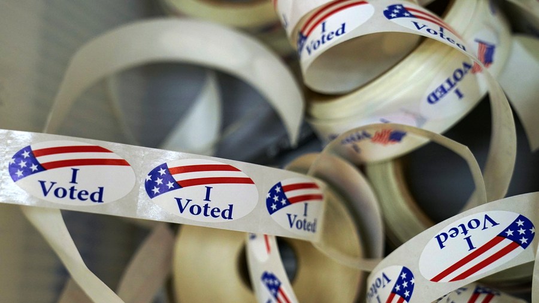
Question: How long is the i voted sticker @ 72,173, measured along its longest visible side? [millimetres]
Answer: 49 mm.

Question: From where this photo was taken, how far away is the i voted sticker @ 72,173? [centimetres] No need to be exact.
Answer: 28 cm.

